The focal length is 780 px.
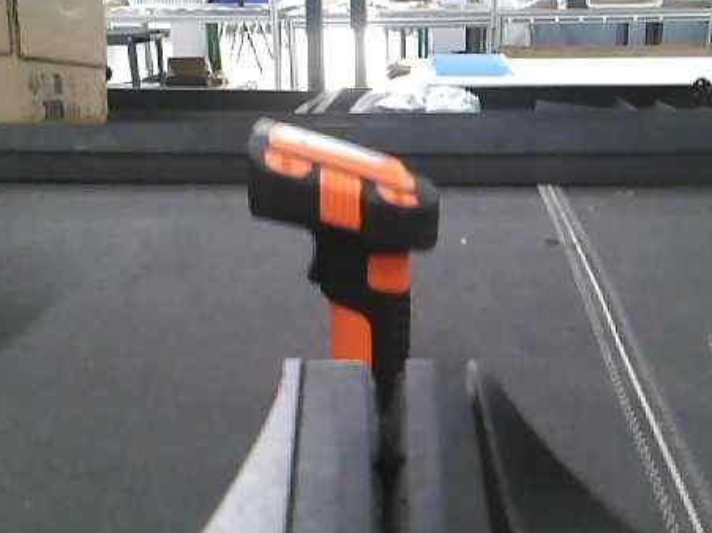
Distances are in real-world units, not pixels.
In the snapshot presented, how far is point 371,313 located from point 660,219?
20.38 inches

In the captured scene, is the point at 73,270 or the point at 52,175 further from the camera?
the point at 52,175

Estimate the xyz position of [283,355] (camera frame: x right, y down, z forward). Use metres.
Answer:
(-0.052, 0.064, 0.570)

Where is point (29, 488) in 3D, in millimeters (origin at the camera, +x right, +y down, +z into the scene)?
(-175, 118, 441)

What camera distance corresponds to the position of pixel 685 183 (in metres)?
0.943

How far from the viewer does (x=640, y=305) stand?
0.630 meters

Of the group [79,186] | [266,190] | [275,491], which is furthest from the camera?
[79,186]

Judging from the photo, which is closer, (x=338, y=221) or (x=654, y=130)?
(x=338, y=221)

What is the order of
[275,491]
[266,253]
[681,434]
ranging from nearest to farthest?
1. [275,491]
2. [681,434]
3. [266,253]

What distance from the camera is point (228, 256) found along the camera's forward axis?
2.510 ft

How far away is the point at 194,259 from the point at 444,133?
370 mm

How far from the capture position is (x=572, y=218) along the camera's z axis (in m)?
0.836

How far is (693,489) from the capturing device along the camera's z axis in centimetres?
41.8

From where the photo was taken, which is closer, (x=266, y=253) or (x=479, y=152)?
(x=266, y=253)

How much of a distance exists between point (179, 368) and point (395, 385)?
474mm

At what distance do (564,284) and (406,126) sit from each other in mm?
370

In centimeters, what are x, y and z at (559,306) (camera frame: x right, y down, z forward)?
(16.5, 3.3, 63.4)

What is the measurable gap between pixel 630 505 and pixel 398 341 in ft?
0.473

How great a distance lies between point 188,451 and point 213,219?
0.442m

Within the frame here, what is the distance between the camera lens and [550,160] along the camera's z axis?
956mm

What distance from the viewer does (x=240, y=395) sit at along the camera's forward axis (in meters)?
0.523

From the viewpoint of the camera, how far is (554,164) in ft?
3.142

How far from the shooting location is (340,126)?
992 mm
